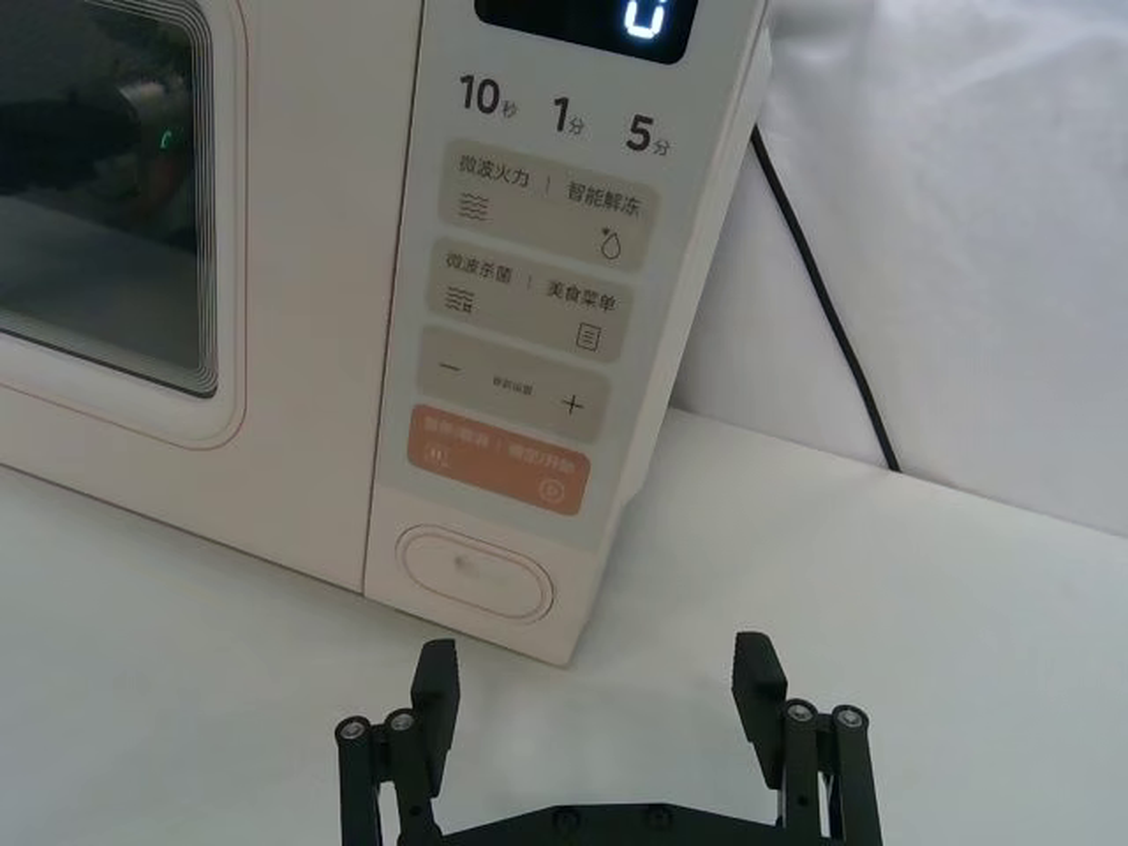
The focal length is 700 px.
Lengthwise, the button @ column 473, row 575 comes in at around 57 mm.
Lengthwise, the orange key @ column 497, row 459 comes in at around 59 mm.
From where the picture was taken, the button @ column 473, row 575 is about 241 mm away.
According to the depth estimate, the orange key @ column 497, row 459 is 219 mm from the camera.
